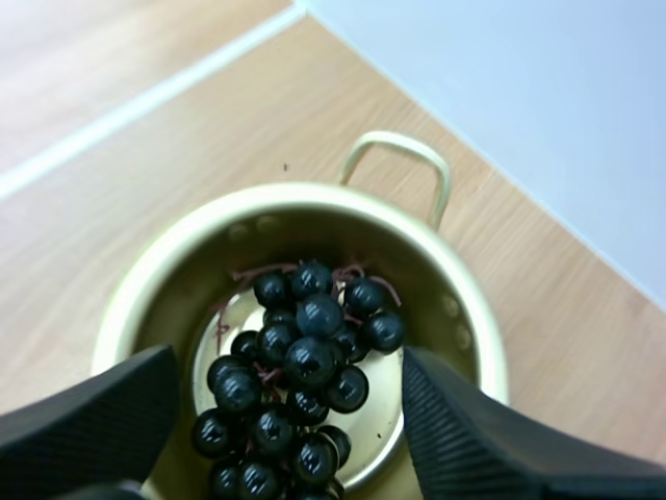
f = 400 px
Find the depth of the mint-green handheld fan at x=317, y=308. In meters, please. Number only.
Not in this picture

At which pixel can you see the pot, and how far away, in meters?
x=447, y=302, 0.185 meters

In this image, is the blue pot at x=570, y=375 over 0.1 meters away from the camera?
Not visible

